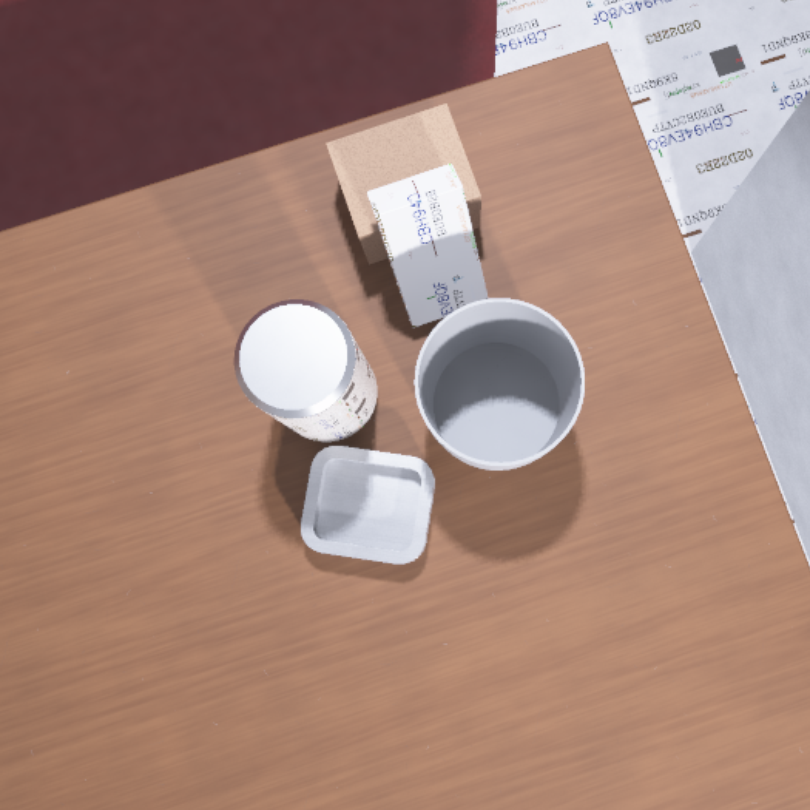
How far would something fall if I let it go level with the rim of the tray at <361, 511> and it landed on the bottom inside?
0.5 inches
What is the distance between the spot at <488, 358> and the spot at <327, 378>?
6.0 inches
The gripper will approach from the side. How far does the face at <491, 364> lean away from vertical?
90 degrees
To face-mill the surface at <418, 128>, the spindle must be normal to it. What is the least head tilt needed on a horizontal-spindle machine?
90 degrees
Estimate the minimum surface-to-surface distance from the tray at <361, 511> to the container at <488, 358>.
0.6 inches
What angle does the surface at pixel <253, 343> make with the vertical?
90 degrees
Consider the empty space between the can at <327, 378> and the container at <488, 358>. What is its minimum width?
1.2 inches
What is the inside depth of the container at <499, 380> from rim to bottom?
3.5 inches
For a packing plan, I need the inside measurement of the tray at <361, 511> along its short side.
2.1 inches
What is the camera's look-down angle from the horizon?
80 degrees
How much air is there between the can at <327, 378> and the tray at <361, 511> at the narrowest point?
0.2 inches
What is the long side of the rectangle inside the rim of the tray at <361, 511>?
2.5 inches
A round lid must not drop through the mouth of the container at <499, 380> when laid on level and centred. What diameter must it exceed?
3.7 inches
